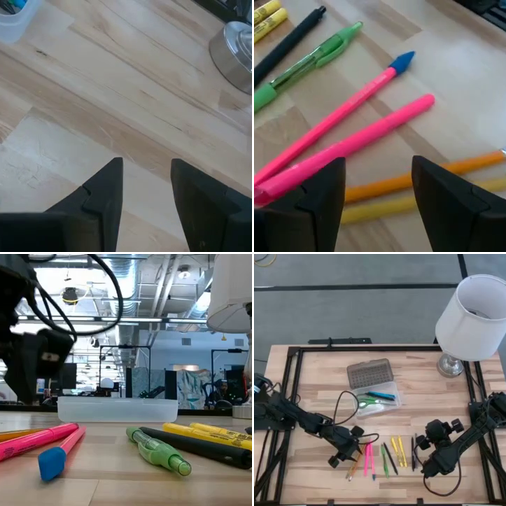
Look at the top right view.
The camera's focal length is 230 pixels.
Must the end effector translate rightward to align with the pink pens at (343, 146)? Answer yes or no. no
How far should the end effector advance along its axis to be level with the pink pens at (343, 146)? 1.3in
